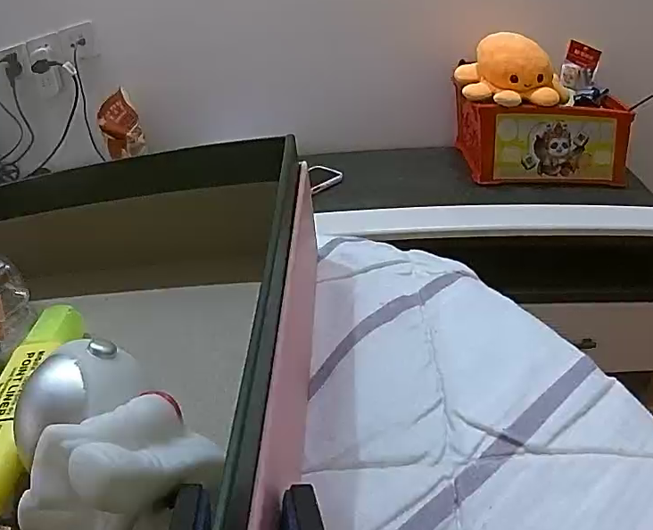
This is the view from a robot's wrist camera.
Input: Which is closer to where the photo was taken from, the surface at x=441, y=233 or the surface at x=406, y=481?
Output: surface at x=406, y=481
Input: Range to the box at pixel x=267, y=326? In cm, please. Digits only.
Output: 12.6
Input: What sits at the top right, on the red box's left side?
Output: An orange plush octopus
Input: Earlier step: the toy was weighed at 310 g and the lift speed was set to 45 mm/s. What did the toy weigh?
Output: 310 g
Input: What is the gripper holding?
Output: Nothing
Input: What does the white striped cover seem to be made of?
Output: It seems to be made of quilted fabric.
